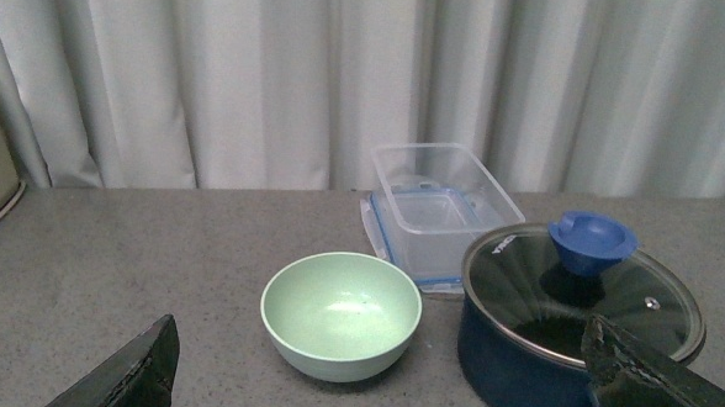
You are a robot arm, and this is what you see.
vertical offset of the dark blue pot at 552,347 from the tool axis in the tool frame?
down 0.159 m
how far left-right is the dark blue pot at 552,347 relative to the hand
right 0.134 m
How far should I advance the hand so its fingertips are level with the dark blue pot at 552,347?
about 0.154 m
